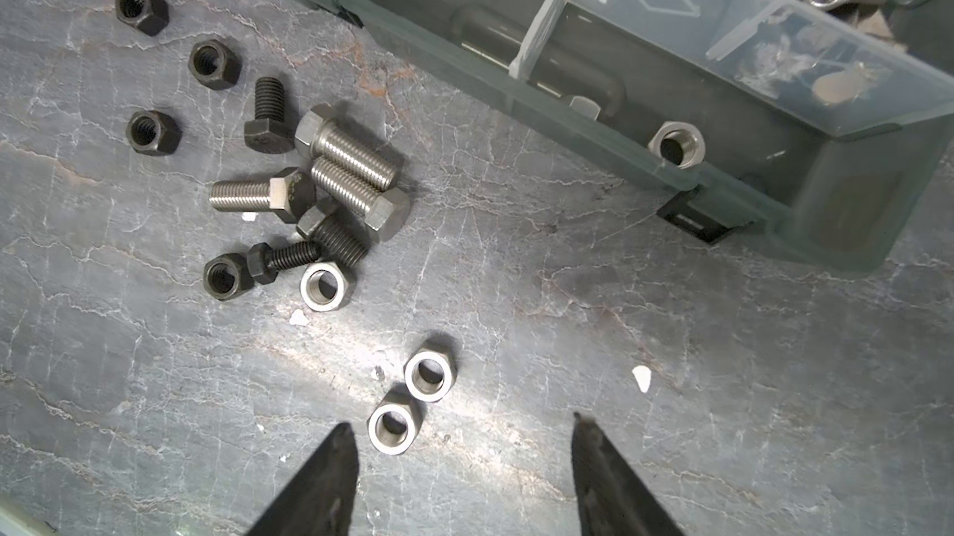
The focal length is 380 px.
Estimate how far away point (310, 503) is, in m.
0.078
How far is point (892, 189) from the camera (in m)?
0.142
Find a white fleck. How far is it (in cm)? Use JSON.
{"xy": [641, 371], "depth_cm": 18.8}
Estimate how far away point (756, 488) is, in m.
0.182
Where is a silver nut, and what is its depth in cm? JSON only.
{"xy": [320, 299], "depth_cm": 19.6}
